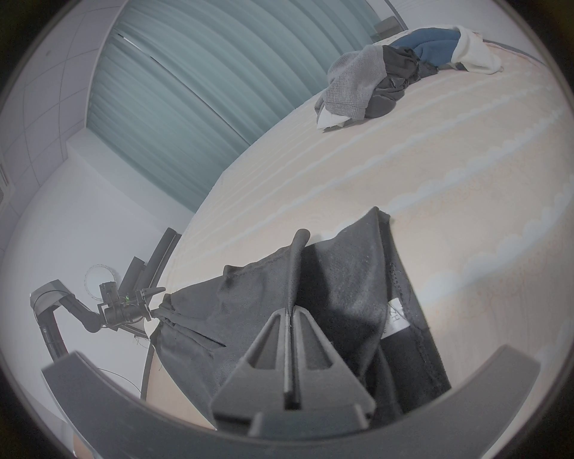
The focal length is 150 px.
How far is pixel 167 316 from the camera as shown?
0.891 ft

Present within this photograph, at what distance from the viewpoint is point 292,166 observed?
312 mm

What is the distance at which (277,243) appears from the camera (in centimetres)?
19.8

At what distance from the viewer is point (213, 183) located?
1.918m

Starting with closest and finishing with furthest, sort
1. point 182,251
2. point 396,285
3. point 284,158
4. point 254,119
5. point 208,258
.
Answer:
point 396,285 < point 208,258 < point 284,158 < point 182,251 < point 254,119

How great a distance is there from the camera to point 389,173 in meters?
0.140

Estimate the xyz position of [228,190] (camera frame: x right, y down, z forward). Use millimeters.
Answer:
(-251, -168, 633)

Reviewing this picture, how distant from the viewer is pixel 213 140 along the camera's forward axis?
145.8cm

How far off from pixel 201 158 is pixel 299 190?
75.84 inches

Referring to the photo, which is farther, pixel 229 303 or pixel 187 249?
pixel 187 249

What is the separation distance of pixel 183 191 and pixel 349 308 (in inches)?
103.02

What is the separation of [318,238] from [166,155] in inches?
92.63

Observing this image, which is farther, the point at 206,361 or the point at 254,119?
the point at 254,119

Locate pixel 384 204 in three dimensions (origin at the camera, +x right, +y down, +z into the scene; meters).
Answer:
(0.089, -0.023, 0.127)

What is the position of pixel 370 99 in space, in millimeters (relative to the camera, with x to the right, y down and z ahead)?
(140, -219, 192)

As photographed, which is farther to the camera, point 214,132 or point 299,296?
point 214,132

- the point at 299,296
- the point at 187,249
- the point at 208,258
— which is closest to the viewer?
the point at 299,296

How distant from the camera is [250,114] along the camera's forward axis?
4.085ft

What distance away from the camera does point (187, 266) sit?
1.468ft

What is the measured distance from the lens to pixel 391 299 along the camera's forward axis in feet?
0.272

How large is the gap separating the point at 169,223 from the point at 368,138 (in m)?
2.662

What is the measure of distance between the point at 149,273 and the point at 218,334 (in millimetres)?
2332

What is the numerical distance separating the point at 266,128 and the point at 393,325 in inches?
65.90
